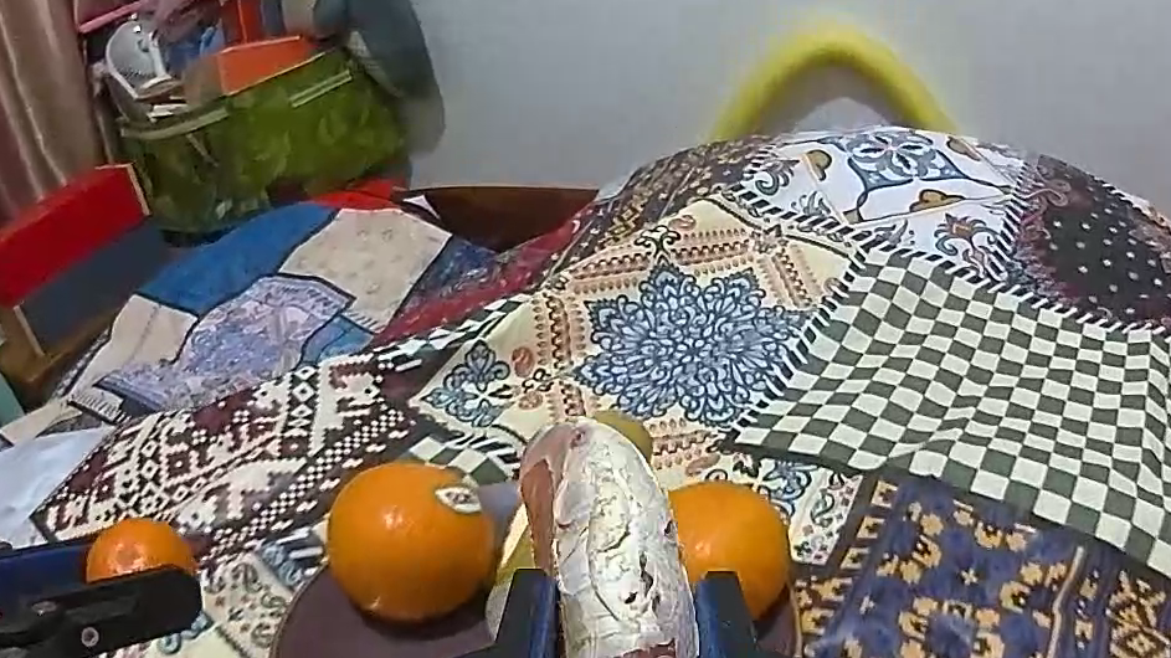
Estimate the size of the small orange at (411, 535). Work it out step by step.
Physical size: about 6.1 cm
Opposite edges: (411, 461), (411, 621)
Size in the image = 621 - 461 = 160 px
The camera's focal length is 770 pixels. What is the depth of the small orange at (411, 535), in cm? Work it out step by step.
Distance from the camera = focal length * physical size / size in the image = 770 * 6.1 / 160 = 29.4 cm
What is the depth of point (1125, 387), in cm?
34.2
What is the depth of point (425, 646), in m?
0.280
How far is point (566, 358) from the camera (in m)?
0.441
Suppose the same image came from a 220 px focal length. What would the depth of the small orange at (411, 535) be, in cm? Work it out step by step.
Distance from the camera = focal length * physical size / size in the image = 220 * 6.1 / 160 = 8.4 cm
